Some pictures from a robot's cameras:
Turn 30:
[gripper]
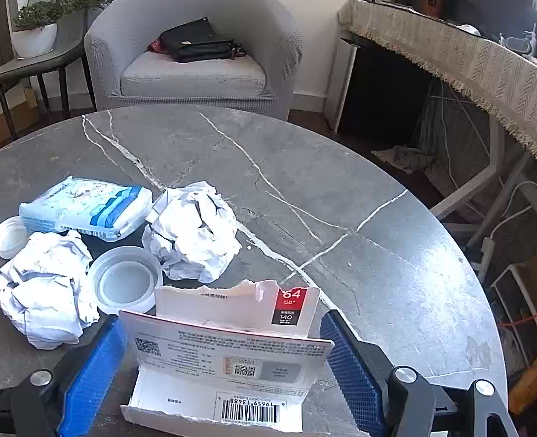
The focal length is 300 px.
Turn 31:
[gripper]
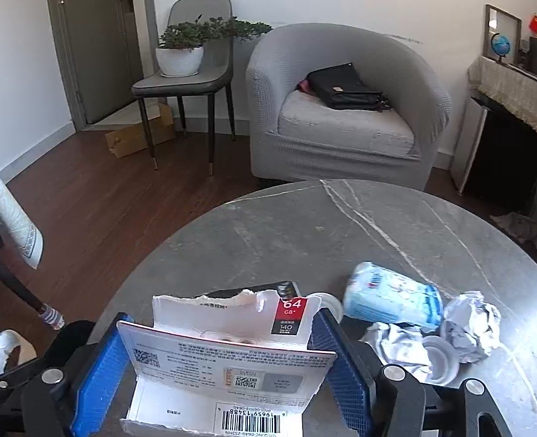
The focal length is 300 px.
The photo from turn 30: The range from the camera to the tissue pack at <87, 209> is 5.5 inches.
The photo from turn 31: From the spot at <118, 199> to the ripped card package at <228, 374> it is 51.3 inches.
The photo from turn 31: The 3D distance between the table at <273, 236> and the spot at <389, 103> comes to 42.6 inches.
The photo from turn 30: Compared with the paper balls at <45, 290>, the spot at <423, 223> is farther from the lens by 4.8 inches.
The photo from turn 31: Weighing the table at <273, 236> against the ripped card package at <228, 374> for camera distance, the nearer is the ripped card package.
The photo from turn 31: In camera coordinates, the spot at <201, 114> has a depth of 66.8 inches.
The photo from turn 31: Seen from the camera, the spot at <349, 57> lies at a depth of 48.8 inches.
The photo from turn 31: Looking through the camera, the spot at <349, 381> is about 3.1 inches away.
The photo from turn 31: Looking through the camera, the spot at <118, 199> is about 48.0 inches away.
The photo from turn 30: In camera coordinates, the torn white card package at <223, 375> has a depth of 4.2 inches.
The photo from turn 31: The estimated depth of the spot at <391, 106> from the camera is 44.1 inches.
